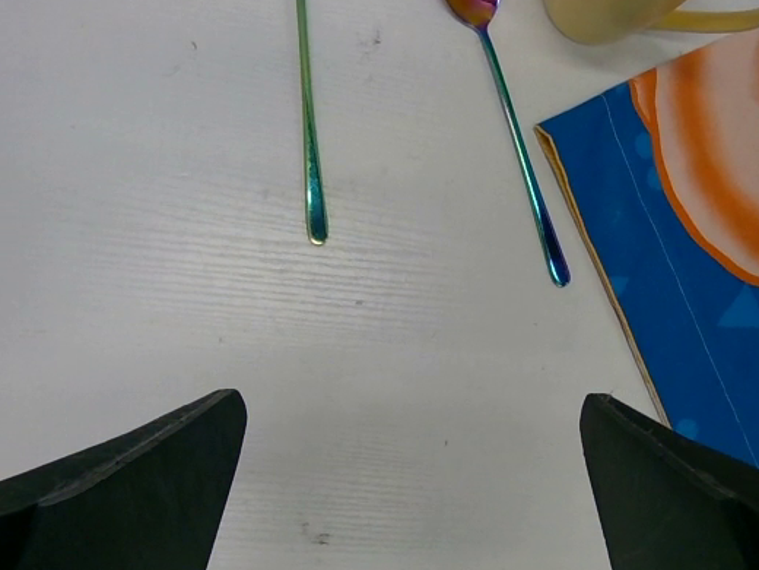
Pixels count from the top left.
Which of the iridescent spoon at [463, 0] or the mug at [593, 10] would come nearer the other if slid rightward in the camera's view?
the iridescent spoon
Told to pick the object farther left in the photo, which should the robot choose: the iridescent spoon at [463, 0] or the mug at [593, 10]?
the iridescent spoon
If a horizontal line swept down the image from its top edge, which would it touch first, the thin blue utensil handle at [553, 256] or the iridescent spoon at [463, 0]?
the iridescent spoon
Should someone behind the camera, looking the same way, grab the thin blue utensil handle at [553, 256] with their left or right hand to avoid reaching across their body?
right
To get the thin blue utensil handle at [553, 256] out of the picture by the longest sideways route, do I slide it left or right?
left
